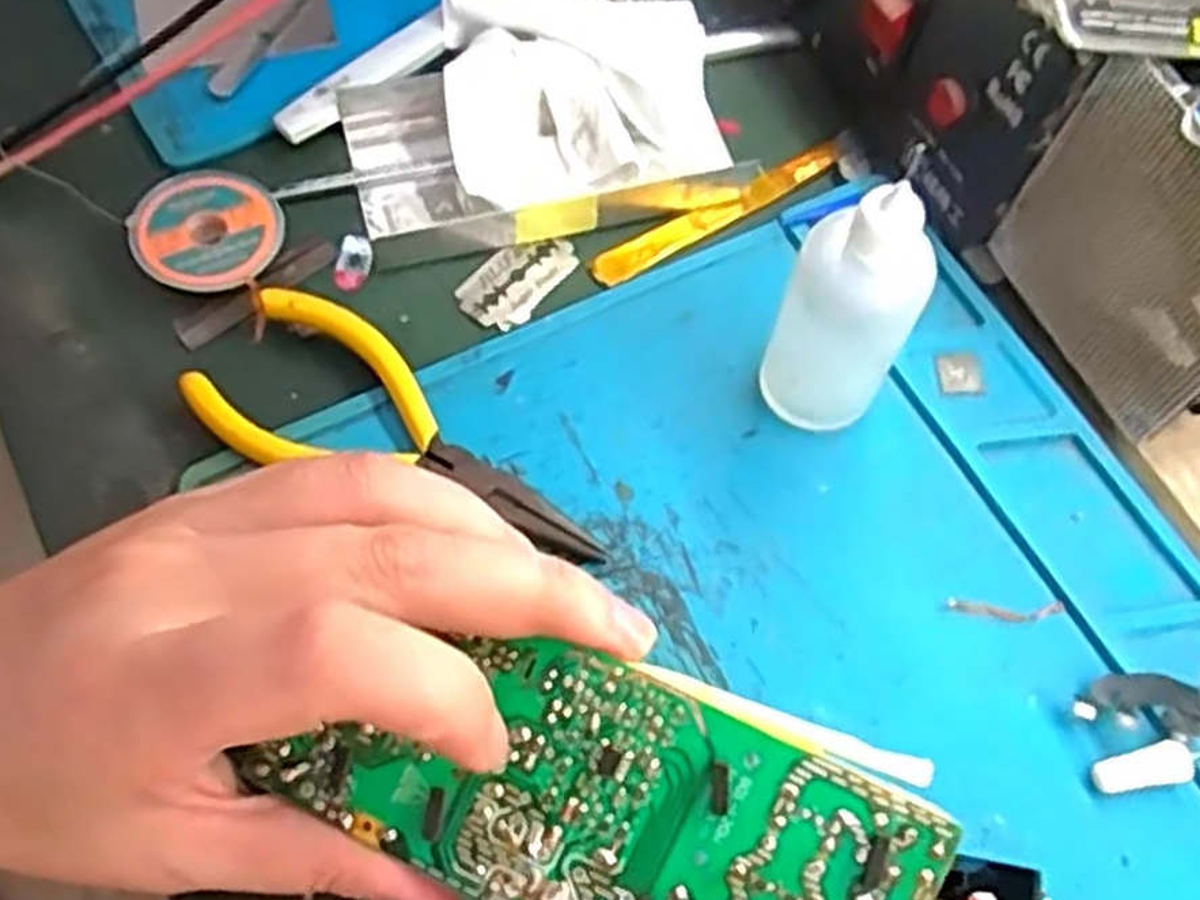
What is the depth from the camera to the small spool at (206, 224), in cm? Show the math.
Edge pixels: (125, 229), (286, 229)
Physical span parallel to the image plane ≈ 5.0 cm
Apparent span = 286 - 125 = 161 px
Focal length ≈ 1080 px
Distance from the camera = focal length * physical span / apparent span = 1080 * 5.0 / 161 = 33.5 cm
